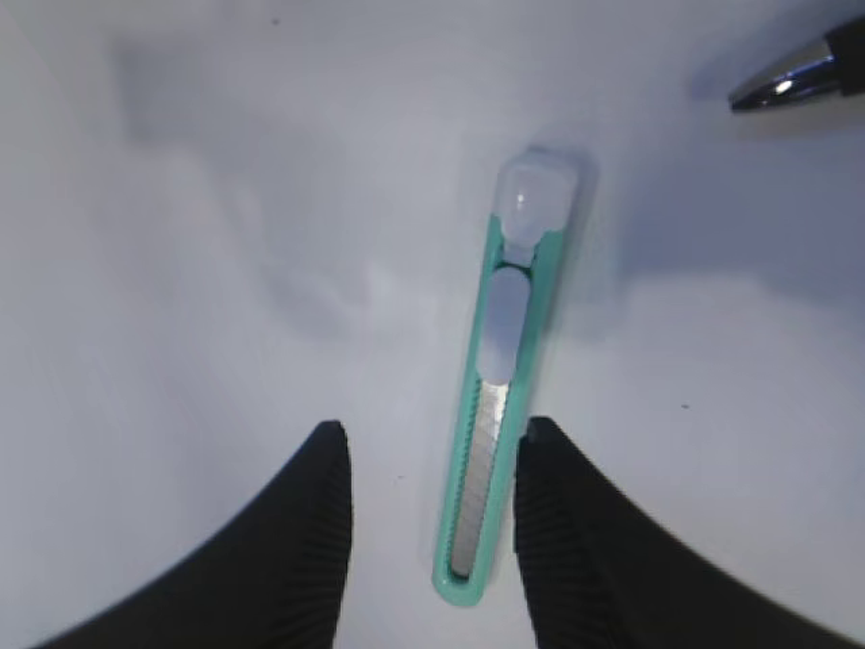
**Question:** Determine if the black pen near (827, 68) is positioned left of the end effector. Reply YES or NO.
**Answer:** NO

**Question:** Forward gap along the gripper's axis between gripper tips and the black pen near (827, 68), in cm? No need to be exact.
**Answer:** about 1 cm

